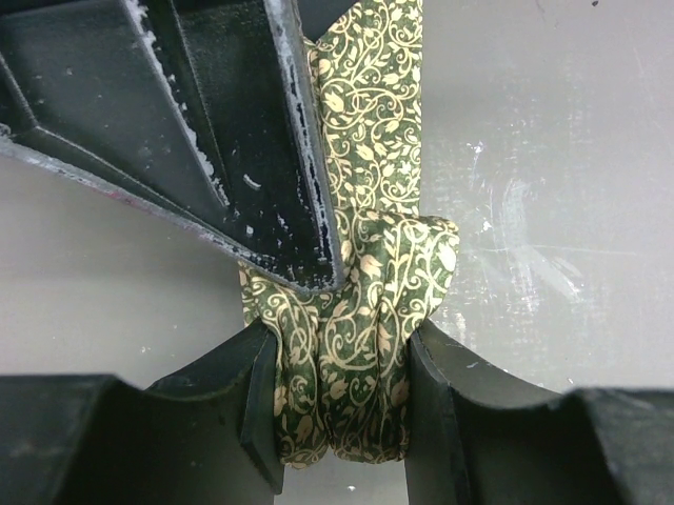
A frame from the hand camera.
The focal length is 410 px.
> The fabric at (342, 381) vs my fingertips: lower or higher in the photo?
Lower.
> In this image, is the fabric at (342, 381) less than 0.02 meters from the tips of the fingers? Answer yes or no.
No.
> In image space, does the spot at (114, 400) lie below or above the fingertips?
Below.
